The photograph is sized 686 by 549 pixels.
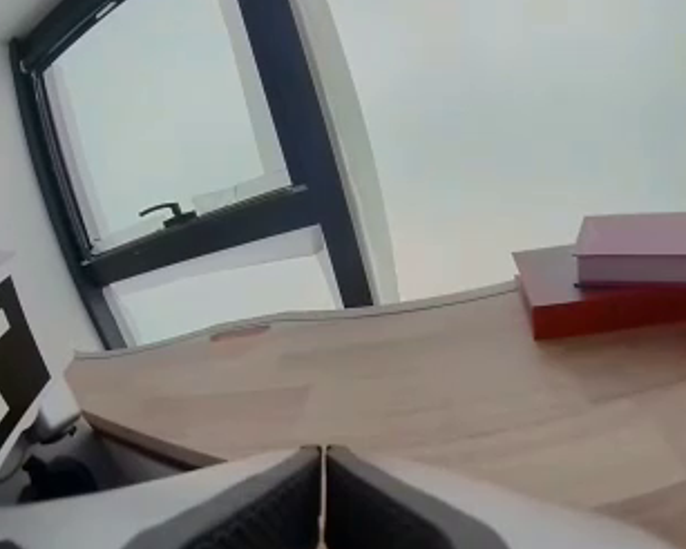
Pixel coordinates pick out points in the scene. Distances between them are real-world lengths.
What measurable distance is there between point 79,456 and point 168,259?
90.4cm

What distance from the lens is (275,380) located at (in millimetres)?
359

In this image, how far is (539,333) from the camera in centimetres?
29.6

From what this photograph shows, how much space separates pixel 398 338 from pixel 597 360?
0.205 meters

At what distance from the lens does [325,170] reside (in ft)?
2.451

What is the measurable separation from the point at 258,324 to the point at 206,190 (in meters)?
0.546

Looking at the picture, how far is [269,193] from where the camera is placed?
84.0cm

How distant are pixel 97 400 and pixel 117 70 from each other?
96.2cm

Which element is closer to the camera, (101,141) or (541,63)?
(541,63)

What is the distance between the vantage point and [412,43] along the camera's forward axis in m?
0.709

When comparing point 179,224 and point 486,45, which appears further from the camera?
point 179,224

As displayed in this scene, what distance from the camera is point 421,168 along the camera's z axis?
80.2 cm

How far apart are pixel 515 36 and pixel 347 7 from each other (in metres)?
0.403

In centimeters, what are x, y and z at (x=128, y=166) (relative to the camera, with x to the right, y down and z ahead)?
(-66.6, -34.4, 91.7)

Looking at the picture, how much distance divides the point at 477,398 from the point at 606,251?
0.195 m

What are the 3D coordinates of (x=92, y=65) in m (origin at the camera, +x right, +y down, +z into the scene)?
(-0.781, -0.671, 0.815)

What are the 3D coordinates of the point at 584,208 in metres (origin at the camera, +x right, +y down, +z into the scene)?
(0.614, -0.169, 0.760)

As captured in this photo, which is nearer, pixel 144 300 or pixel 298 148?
pixel 298 148

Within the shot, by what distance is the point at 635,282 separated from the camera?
0.865 feet

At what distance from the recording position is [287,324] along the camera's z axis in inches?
20.20

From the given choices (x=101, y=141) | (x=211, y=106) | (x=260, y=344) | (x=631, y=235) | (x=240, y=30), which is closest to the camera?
(x=631, y=235)

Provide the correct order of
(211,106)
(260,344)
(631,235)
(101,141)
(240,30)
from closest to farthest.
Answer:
(631,235) < (260,344) < (240,30) < (211,106) < (101,141)

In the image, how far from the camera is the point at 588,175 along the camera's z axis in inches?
28.86
